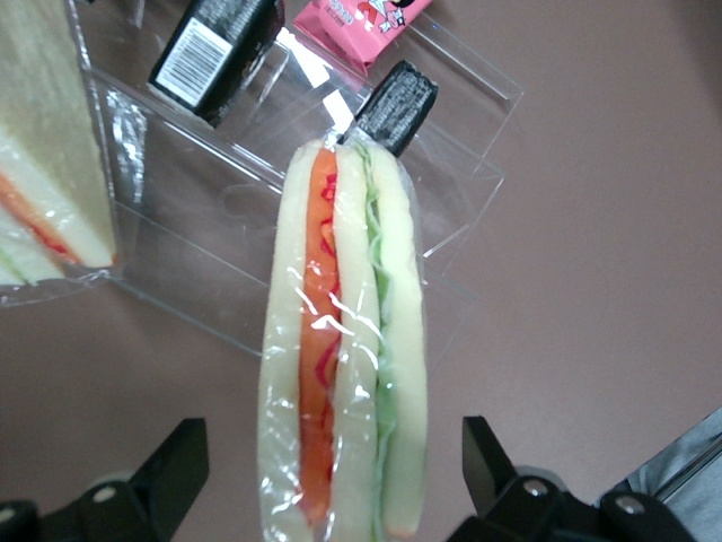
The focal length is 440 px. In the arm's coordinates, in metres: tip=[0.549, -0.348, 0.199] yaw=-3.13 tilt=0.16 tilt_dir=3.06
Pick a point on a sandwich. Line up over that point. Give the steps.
Sandwich: at (344, 374)
Going straight down, the gripper lands at: (338, 421)
Error right in the picture ≈ 0.000 m
Error up in the picture ≈ 0.027 m
Picture right, in the arm's axes = (cos(yaw), sin(yaw)) = (cos(-3.13), sin(-3.13)) = (-1.000, -0.012)
Picture up, in the arm's axes = (-sin(yaw), cos(yaw)) = (0.012, -1.000)
Move = error right × picture right + error up × picture up = 0.000 × (-1.000, -0.012) + 0.027 × (0.012, -1.000) = (0.000, -0.027) m
New position = tip + move = (0.549, -0.348) + (0.000, -0.027) = (0.549, -0.375) m
Distance to move = √(0.000² + (-0.027)²) = 0.027 m
Lined up to begin with (within 0.02 m)? 0.027 ≥ 0.02, so no
